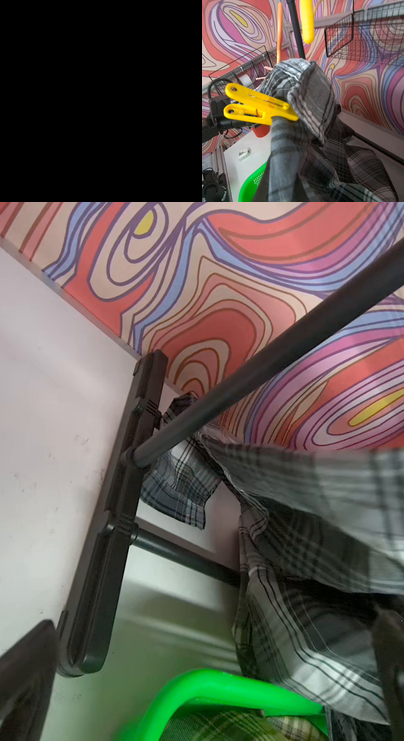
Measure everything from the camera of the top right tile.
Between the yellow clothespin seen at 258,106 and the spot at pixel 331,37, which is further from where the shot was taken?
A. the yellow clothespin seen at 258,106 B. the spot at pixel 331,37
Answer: B.
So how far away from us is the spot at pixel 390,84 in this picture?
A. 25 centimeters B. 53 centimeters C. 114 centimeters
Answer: B.
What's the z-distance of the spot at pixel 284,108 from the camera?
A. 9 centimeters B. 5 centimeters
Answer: A.
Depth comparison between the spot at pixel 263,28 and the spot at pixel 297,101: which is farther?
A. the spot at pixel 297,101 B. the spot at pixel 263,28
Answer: B.
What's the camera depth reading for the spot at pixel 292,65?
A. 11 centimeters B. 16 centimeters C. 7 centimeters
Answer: A.
